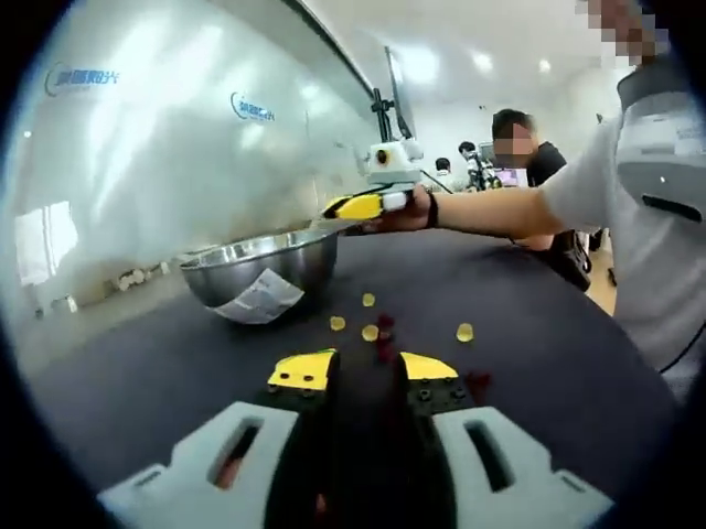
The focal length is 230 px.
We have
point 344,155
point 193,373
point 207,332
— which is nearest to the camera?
point 193,373

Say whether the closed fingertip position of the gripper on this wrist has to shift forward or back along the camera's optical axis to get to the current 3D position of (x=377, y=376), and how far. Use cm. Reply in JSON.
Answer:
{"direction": "forward", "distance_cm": 3.1}

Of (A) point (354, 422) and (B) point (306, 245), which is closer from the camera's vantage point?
(A) point (354, 422)

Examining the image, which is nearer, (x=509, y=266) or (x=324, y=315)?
(x=324, y=315)

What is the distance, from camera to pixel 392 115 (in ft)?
9.15

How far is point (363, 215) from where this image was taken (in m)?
0.28

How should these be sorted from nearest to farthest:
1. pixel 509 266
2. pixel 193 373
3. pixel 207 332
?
1. pixel 193 373
2. pixel 207 332
3. pixel 509 266

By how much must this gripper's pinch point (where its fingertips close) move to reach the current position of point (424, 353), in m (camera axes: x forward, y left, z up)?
(0.049, -0.055, -0.030)

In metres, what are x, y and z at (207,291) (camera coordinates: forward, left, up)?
(0.183, 0.141, -0.034)

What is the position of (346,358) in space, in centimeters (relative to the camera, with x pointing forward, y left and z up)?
(18.2, 1.1, -8.7)

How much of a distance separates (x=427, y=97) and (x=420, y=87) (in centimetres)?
39.0

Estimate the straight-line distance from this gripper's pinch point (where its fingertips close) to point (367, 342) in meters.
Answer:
0.09

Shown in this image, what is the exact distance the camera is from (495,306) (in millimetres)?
218

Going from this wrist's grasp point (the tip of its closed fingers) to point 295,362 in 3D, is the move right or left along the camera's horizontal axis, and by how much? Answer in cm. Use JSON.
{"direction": "left", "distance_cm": 2.6}

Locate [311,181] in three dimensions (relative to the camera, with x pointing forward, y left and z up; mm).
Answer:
(1153, 248, 385)

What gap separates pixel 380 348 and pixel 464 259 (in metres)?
0.28

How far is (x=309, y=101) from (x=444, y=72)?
242.7 centimetres

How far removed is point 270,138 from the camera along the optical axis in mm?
807

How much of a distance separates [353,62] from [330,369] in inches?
106.60

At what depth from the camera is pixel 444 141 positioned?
3.36 m

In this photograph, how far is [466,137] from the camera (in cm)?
319.6

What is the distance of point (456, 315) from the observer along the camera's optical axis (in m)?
0.22

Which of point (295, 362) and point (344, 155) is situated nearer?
point (295, 362)

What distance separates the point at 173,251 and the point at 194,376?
43.6cm

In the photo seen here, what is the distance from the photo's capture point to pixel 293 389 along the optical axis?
0.07 meters

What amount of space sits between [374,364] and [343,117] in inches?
73.15

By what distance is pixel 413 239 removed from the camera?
0.66 metres
